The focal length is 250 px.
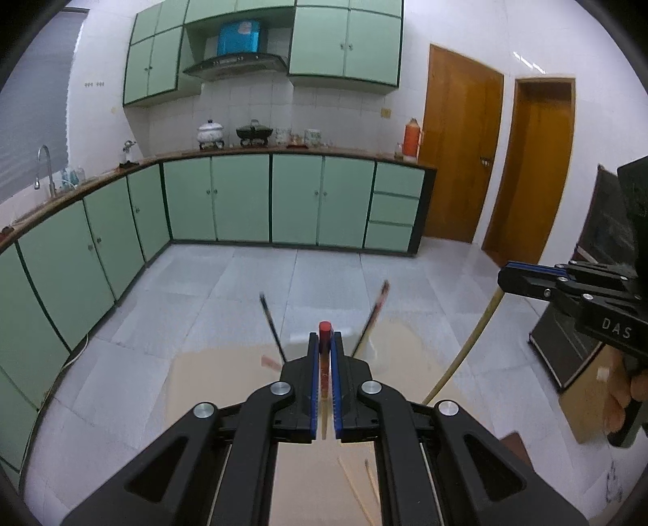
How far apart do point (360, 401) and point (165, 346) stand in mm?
1308

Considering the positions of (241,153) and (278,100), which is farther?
(278,100)

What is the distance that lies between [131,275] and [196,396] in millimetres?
1480

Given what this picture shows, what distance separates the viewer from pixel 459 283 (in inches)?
69.11

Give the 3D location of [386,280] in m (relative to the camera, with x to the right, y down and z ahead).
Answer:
(0.445, 0.032, 1.715)

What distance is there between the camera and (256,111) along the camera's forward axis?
1803 millimetres

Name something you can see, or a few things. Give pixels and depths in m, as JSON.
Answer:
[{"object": "grey tiled floor", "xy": [242, 283], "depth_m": 1.547}, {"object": "red-tipped chopstick", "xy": [325, 330], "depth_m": 0.113}]

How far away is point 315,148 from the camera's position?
163.2 cm

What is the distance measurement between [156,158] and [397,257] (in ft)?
7.244

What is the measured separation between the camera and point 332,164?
1.604 m

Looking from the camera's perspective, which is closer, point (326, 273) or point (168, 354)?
point (168, 354)

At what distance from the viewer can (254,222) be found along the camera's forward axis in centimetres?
185.1

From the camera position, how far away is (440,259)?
2066mm

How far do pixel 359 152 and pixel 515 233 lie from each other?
182.7 cm

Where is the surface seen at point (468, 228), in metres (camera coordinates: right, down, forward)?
(1.616, -0.524, 2.409)

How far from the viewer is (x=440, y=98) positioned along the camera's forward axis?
1.672m

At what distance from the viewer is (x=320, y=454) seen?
1.083 ft
